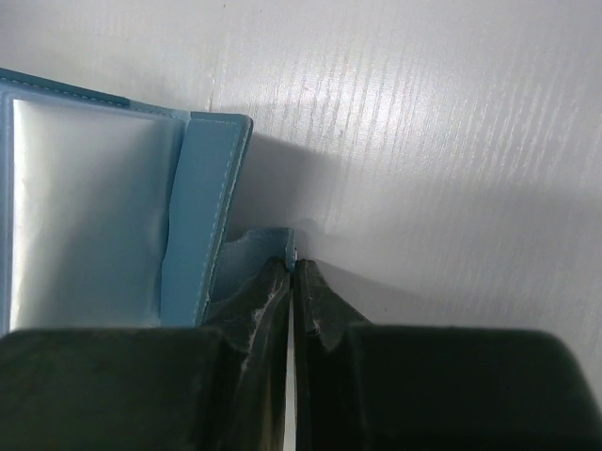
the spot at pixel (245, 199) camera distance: 0.156 m
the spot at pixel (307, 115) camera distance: 0.144 m
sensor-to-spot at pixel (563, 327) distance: 0.122 m
